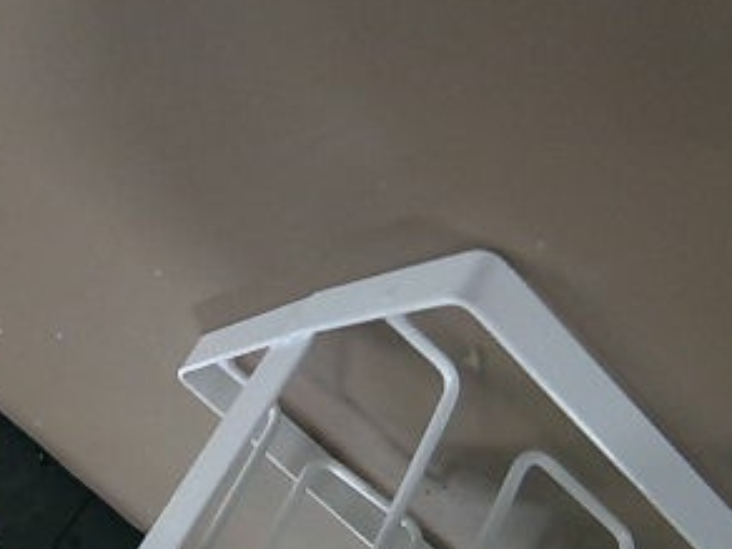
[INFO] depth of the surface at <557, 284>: 23.8 centimetres.
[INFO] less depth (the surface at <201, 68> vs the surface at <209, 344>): The surface at <201, 68>.
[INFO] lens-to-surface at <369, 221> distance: 25.3 centimetres.
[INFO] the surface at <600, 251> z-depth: 22.4 centimetres.
